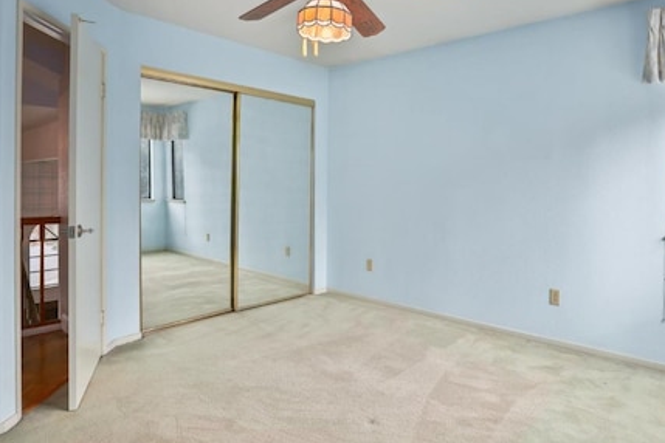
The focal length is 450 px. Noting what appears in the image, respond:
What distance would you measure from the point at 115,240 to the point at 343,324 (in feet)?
6.32

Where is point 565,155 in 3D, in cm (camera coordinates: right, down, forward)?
(175, -50, 323)

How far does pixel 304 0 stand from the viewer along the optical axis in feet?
9.82

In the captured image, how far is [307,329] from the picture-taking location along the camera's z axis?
151 inches

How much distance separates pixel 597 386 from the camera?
2.71 m

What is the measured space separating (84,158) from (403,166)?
266 cm

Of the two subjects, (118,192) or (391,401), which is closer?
(391,401)

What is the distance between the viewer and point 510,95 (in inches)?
137

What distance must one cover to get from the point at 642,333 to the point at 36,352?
4.29 meters

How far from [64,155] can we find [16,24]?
5.92 feet

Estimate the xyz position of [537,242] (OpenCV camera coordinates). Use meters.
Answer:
(1.61, 0.16, 3.42)

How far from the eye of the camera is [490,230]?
3.69 metres

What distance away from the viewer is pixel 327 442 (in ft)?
7.29

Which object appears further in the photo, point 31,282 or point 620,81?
point 31,282

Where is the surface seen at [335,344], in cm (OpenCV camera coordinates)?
(4, 93, 348)

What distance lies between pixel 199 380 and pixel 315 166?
260cm

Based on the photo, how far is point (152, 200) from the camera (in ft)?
13.3

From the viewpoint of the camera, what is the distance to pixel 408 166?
4.23 meters

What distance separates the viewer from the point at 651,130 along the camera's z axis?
281 centimetres

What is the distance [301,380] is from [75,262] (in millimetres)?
1459

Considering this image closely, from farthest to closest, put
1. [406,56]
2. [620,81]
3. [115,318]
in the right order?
[406,56]
[115,318]
[620,81]

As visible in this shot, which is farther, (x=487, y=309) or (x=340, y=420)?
(x=487, y=309)

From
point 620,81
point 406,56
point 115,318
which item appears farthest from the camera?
point 406,56
